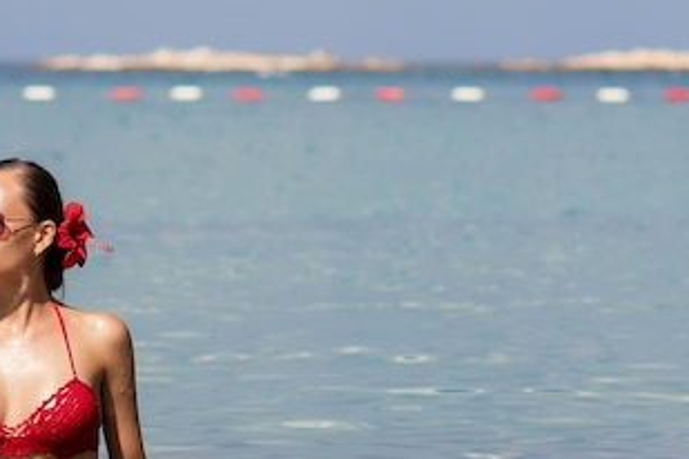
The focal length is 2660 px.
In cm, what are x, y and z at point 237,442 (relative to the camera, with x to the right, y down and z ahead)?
(-60, 119, 1493)

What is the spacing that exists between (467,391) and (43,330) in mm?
7717

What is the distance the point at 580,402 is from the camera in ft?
54.1

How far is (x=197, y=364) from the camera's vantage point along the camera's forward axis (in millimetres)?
18727

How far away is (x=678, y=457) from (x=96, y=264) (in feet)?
46.3

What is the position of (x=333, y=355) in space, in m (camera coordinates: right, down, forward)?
(-0.08, 0.91, 19.35)

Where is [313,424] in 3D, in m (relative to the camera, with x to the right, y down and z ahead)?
(-0.18, 1.14, 15.63)

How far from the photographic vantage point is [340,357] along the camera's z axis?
63.0 feet

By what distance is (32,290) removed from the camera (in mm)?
9681

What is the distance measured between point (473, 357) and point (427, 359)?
375 millimetres

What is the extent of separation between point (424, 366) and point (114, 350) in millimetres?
9044

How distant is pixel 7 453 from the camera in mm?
9943

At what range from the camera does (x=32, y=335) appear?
9.69 metres

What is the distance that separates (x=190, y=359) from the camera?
1899 centimetres

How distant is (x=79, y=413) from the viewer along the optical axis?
9783 mm

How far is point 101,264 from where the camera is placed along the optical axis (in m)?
27.4

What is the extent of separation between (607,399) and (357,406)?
1.57 m
